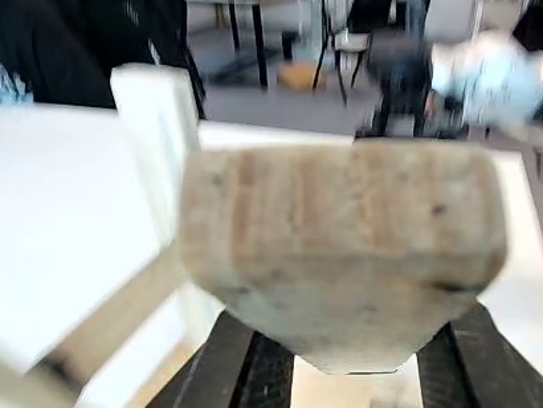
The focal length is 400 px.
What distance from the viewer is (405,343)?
2.76 inches

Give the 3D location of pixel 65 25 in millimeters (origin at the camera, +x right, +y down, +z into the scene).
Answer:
(-436, -377, 1028)

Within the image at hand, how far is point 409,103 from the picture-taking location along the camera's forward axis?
1.114 feet

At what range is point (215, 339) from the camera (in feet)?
0.23

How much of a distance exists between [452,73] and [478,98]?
0.103ft

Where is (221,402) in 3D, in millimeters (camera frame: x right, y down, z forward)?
(-7, 29, 58)

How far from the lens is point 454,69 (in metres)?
0.33

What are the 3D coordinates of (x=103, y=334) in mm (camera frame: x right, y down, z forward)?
(-84, 67, 214)

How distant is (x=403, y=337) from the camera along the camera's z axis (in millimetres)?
67

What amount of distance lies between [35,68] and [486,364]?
1125 millimetres

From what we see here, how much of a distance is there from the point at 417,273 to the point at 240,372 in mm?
32

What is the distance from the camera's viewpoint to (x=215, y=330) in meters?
0.07

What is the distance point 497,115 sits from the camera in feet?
1.11

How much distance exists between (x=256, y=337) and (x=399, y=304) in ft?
0.09

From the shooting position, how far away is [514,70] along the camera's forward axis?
1.070 ft

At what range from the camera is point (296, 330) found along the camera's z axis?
0.212 feet
